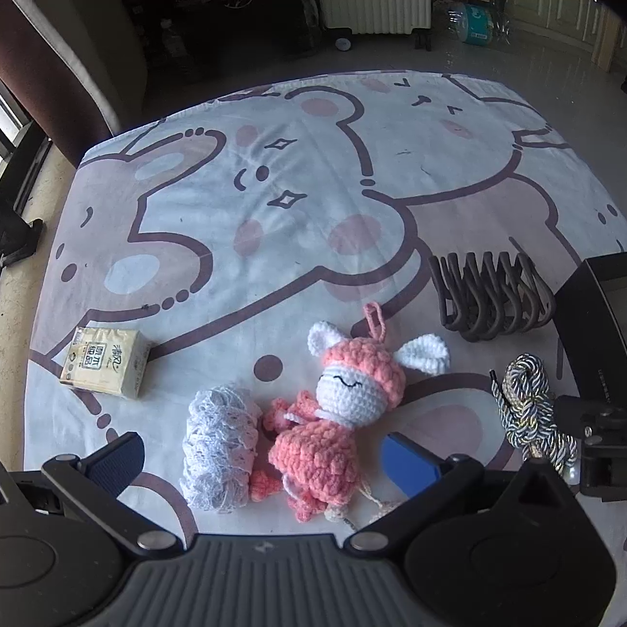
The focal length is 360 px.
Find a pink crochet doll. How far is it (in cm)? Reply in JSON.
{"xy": [361, 382], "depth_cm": 19.9}
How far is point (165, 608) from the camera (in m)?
0.043
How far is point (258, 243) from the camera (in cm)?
31.0
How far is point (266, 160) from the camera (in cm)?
35.6
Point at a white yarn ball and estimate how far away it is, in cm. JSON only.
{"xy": [222, 434], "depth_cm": 21.3}
